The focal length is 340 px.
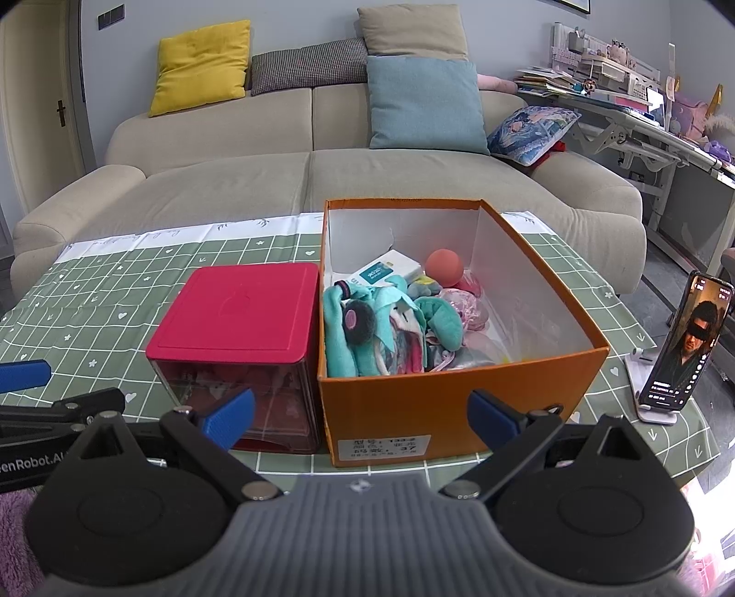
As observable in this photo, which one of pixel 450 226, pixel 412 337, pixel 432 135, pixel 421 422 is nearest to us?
pixel 421 422

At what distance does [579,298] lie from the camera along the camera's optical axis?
17.37 inches

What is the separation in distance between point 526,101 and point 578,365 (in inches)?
59.51

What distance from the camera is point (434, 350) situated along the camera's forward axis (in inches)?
12.49

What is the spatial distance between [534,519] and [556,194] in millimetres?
1065

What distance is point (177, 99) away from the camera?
3.456 feet

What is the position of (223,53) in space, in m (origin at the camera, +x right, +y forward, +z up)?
(-0.571, 1.035, 1.051)

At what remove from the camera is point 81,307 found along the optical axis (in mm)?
429

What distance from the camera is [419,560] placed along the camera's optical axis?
0.042 m

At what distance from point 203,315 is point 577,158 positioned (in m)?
1.207

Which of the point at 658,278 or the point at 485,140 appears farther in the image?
the point at 658,278

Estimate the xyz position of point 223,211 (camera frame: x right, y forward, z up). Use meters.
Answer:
(-0.313, 0.708, 0.221)

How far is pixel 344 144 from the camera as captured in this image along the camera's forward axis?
119.2cm

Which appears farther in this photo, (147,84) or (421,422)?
(147,84)

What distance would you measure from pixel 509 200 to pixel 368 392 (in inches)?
29.06

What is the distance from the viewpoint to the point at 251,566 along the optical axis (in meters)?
0.039

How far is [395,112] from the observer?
1.051m

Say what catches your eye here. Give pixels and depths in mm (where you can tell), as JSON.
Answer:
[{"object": "white packet", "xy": [385, 271]}, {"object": "red lid", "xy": [238, 317], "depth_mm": 231}, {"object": "open orange cardboard box", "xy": [460, 395]}, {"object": "stand", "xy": [635, 375], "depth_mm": 310}, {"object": "coral ball", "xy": [443, 266], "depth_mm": 424}, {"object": "green checked tablecloth", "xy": [92, 322], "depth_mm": 402}]
